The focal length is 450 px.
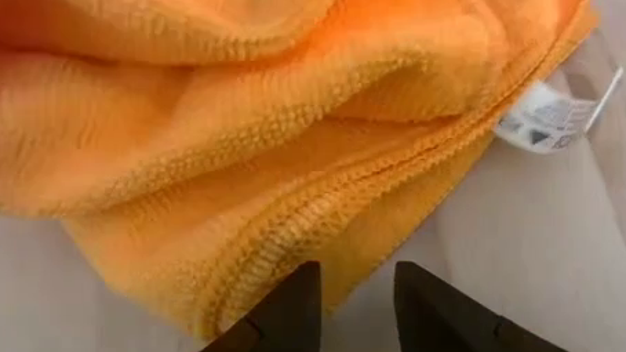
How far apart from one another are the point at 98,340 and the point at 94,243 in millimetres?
27

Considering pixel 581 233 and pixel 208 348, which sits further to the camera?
pixel 581 233

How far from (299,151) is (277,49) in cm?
2.4

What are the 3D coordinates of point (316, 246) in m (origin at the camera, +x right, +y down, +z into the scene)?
(0.001, 0.016, 0.103)

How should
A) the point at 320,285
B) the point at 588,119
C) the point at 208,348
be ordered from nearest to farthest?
the point at 208,348 → the point at 320,285 → the point at 588,119

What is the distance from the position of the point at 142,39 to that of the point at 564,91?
11.4 centimetres

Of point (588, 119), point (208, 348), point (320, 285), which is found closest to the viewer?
point (208, 348)

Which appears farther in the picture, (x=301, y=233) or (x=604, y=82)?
(x=604, y=82)

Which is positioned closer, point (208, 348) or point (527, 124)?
point (208, 348)

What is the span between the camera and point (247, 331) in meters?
0.068

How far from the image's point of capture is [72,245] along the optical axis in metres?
0.123

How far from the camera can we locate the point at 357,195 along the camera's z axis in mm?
104

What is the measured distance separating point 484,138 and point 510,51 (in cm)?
2.2

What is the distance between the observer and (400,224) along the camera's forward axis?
112 mm

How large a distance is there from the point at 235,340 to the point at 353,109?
6.1 centimetres

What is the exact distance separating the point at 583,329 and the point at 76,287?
13.0 cm

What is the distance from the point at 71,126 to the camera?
0.100 m

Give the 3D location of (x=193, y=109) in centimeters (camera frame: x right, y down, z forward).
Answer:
(-2.6, -1.5, 10.1)

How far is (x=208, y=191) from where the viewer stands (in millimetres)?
106

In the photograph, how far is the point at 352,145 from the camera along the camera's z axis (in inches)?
4.29

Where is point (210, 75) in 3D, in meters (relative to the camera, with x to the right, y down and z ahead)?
(-0.023, -0.023, 0.104)

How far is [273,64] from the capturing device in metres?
0.100

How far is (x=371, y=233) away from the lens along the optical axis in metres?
0.110
